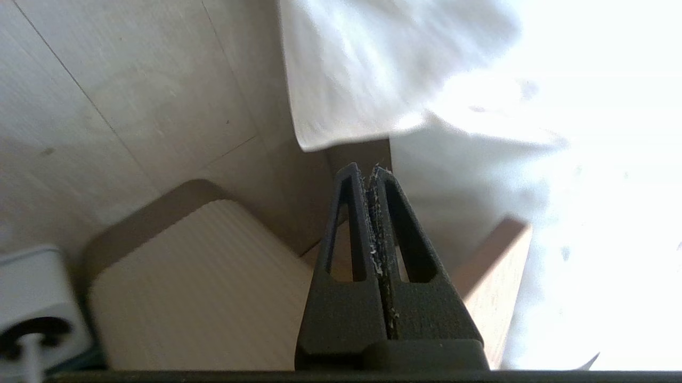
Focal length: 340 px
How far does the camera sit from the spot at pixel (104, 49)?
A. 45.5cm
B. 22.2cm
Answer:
A. 45.5cm
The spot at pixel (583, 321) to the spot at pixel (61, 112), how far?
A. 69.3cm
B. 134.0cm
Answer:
A. 69.3cm
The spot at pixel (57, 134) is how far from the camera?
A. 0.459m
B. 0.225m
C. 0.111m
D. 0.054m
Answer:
A. 0.459m
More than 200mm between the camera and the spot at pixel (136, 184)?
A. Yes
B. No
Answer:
A. Yes
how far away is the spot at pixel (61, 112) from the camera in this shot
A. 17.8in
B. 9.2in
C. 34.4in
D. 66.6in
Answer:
A. 17.8in
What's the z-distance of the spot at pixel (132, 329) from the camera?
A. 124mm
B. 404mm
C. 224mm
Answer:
B. 404mm
